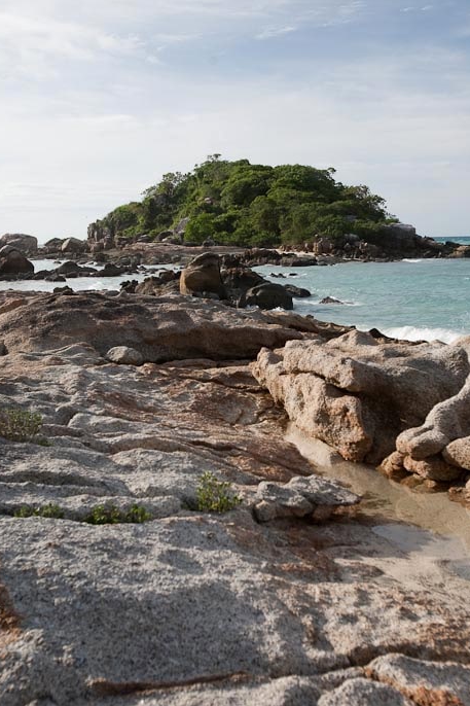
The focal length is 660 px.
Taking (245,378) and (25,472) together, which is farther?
(245,378)

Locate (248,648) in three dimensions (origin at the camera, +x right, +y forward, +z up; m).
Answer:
(0.07, 3.52, -1.58)

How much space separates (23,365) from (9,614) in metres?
6.59

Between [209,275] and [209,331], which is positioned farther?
[209,275]

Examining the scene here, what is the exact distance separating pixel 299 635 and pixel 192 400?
560 cm

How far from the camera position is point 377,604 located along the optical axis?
163 inches

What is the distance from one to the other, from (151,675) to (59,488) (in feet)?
7.24

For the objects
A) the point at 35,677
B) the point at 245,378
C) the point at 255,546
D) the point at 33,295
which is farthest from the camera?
the point at 33,295

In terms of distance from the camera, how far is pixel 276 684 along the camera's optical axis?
10.7 feet

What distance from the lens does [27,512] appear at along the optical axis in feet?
15.5

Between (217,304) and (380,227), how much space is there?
58.6 meters

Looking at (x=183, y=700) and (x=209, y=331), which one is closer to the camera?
(x=183, y=700)

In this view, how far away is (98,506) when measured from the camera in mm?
4879

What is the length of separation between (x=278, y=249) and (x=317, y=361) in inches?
2400

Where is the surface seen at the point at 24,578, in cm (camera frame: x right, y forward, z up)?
(-120, 378, -129)

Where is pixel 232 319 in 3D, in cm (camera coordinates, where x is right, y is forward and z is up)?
(-4, 1252, 63)

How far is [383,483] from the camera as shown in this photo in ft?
23.3

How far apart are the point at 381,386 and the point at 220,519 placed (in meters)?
3.67

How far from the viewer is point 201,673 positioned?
3.33 meters

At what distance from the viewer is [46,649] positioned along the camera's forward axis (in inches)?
130

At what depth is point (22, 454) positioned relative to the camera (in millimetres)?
5772

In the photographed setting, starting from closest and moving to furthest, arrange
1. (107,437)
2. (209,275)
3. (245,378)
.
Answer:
(107,437) < (245,378) < (209,275)

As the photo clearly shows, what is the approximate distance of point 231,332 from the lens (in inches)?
472
